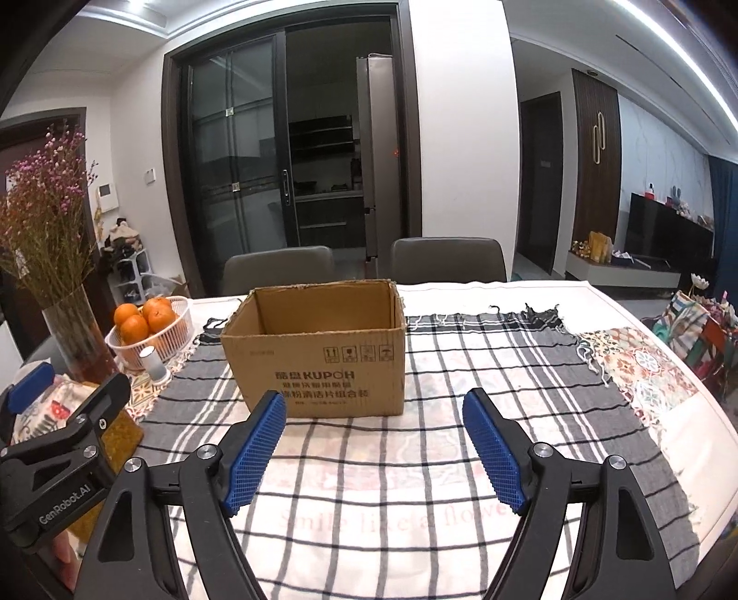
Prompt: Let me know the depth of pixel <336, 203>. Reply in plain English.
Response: In this image, the depth of pixel <336, 203> is roughly 3.25 metres.

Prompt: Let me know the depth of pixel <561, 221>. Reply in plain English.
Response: In this image, the depth of pixel <561, 221> is roughly 2.38 metres.

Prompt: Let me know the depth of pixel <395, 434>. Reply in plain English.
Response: In this image, the depth of pixel <395, 434> is roughly 0.36 metres.

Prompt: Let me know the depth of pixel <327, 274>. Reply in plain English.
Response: In this image, the depth of pixel <327, 274> is roughly 0.81 metres.

